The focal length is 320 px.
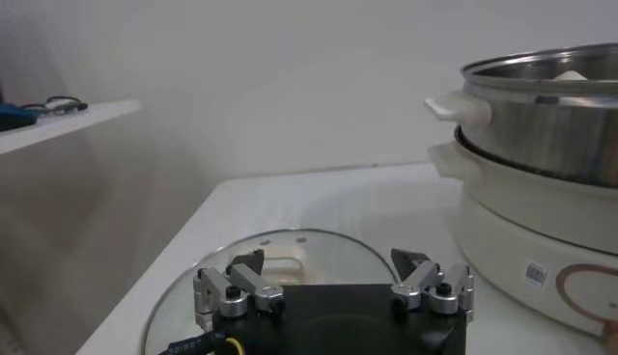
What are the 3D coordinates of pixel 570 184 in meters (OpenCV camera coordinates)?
(0.189, 0.003, 0.230)

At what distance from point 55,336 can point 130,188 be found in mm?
682

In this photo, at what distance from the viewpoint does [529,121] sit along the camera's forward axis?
0.804 ft

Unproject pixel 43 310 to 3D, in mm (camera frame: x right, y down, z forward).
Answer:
(-842, 407, 986)

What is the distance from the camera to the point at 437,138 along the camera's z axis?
66.7 centimetres

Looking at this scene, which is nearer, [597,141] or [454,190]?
[597,141]

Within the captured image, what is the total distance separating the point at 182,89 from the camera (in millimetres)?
670

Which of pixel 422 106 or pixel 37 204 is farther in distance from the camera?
pixel 37 204

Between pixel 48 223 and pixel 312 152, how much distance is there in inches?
29.19

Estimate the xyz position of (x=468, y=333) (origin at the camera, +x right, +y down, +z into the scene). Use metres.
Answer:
(0.148, 0.144, 0.297)

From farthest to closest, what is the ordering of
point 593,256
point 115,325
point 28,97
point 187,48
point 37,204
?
1. point 37,204
2. point 28,97
3. point 187,48
4. point 115,325
5. point 593,256

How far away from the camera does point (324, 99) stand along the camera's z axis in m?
0.654

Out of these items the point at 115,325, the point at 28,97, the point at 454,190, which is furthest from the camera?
the point at 28,97

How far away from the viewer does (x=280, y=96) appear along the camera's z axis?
65.9cm

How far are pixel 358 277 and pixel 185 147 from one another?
523mm

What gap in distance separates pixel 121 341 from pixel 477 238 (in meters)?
0.400

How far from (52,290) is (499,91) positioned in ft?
4.043

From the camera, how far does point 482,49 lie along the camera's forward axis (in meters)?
0.591

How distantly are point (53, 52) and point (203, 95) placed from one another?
32.6 centimetres

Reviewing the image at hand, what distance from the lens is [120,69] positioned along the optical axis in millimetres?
664

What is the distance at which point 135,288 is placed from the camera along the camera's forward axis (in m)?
0.417

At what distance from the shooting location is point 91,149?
74.3 cm

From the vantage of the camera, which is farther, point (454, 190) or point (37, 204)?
point (37, 204)
